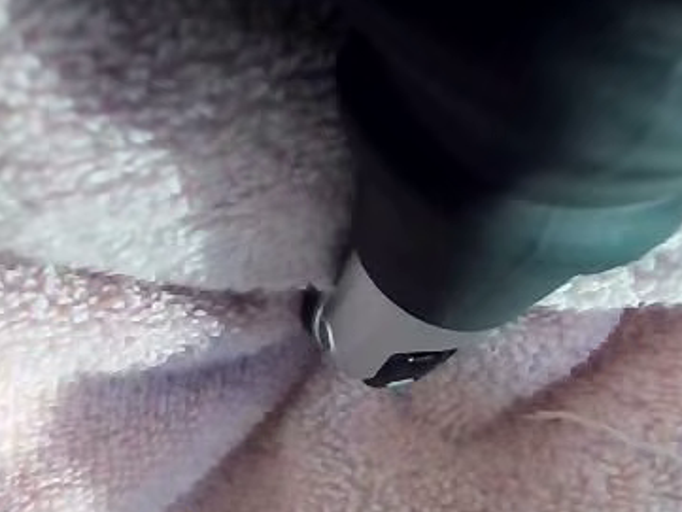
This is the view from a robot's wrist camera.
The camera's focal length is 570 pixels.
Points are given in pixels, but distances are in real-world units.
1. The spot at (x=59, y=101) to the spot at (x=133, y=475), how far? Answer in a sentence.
My estimate is 6.2cm.
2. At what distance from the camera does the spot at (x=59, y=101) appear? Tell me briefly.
Roughly 8.1cm.
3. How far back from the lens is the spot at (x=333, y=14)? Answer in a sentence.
It's roughly 8.4cm from the lens.
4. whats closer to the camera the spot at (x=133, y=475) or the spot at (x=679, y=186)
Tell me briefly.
Going with the spot at (x=679, y=186).
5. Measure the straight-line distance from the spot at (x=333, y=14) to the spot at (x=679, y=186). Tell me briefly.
Roughly 5.3cm.
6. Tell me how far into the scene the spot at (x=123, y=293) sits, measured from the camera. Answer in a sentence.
I'd say 8.6cm.
